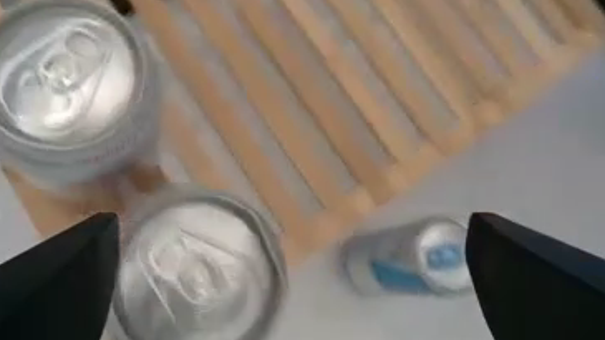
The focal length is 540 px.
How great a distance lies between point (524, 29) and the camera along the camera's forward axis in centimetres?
38.4

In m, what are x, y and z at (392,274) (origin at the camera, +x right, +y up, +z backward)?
(0.062, -0.073, -0.395)

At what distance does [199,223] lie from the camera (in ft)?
0.562

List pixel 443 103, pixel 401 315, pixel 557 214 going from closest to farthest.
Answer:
pixel 443 103 → pixel 401 315 → pixel 557 214

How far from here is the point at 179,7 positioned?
1.093 ft

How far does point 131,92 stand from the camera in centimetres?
17.5

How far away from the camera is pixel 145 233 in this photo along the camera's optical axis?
0.546ft

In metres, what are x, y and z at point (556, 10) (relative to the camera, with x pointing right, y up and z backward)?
(0.177, 0.113, -0.395)

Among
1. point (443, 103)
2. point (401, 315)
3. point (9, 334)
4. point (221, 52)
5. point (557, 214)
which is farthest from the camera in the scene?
point (557, 214)

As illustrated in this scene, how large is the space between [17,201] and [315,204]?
0.260m

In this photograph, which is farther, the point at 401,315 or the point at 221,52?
the point at 401,315

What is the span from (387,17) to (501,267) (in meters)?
0.282

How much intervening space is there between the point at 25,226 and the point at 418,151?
1.016 ft

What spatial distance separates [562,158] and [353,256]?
10.51 inches

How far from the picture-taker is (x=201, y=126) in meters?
0.312

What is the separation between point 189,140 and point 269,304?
0.489 feet

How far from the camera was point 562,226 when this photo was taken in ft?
1.829

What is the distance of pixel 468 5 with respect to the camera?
37.4 cm

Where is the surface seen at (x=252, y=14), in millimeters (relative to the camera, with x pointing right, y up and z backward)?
(-31, 97, -327)

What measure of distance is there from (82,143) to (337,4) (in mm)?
225

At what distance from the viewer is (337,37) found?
350 mm

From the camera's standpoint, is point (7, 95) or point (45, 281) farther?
point (7, 95)

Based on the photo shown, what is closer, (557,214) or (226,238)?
(226,238)
